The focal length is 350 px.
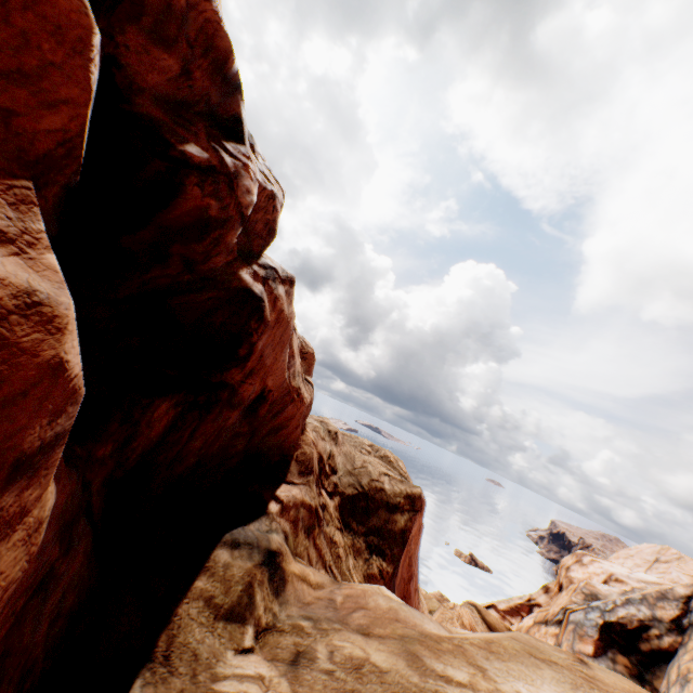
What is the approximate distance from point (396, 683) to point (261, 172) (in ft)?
36.0

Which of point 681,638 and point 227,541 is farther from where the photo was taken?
point 681,638

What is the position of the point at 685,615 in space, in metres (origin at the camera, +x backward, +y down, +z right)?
(-19.34, 15.02, 18.95)

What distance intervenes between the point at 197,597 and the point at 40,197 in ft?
21.6

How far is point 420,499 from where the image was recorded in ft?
52.4

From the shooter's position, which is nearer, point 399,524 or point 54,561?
point 54,561

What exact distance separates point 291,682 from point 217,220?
7.88 metres

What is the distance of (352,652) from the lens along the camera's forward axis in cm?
580

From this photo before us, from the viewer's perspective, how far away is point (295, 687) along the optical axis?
501 centimetres

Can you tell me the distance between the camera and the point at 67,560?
445cm

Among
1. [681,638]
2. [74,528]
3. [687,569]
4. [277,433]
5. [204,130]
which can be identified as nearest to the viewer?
[74,528]

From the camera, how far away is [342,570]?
37.7ft

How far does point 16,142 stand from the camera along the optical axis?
3256 millimetres

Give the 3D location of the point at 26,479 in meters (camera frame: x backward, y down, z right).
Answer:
(-3.20, 1.23, -2.96)

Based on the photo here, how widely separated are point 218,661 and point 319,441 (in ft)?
32.6

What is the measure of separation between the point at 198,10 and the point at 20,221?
487cm

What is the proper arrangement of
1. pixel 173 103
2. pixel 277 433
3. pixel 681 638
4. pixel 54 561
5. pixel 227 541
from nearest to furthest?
pixel 54 561 < pixel 173 103 < pixel 227 541 < pixel 277 433 < pixel 681 638

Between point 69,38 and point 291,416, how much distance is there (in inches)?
389

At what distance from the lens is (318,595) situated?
7742 mm

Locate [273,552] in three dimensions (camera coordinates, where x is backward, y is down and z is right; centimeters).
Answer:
(-791, 471, -167)

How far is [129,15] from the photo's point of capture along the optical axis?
476 centimetres

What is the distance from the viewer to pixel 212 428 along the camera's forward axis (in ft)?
26.7

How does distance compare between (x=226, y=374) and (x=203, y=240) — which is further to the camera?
(x=226, y=374)
